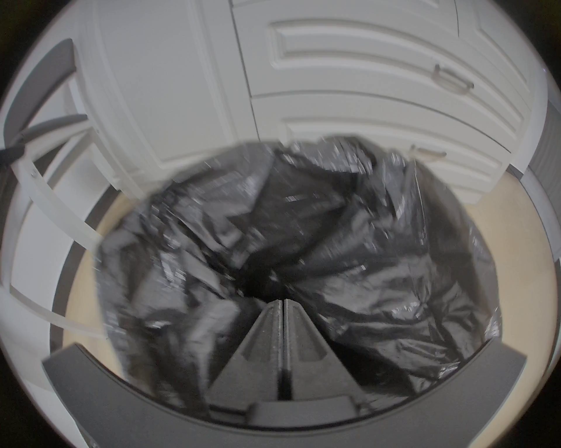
How far into the scene is the spot at (227,127), counting from the camera (metres)? Just the number. Answer: 0.288
Where along the depth axis is the spot at (356,126), counting from the camera (metres)? Just the number. Answer: 0.255
How far is the spot at (227,127) located from the spot at (152,187) (metres)? Just the number. Answer: 0.435
